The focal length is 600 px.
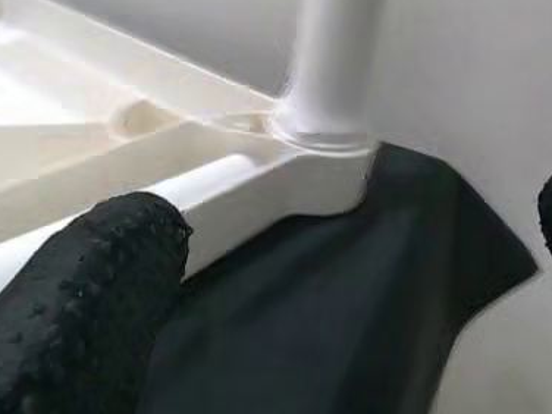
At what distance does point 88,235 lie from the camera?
0.079m

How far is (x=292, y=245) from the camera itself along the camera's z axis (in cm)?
31.3

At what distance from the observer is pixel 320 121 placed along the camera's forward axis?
0.300 metres

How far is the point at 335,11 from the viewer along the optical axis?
269mm

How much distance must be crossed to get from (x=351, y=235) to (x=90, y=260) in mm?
263

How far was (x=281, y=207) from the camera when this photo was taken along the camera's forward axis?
30.9cm

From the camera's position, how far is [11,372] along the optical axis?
0.197ft

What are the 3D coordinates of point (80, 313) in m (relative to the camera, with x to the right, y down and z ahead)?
(-0.021, 0.011, 0.068)

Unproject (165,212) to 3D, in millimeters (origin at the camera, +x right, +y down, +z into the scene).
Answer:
(-17, 1, 95)

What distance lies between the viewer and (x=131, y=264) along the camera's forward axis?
3.19 inches

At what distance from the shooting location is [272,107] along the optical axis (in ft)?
1.102

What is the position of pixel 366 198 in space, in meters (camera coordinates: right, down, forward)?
(0.054, -0.005, 0.357)

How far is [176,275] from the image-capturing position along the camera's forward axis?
0.100m

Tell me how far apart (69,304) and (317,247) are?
253 mm
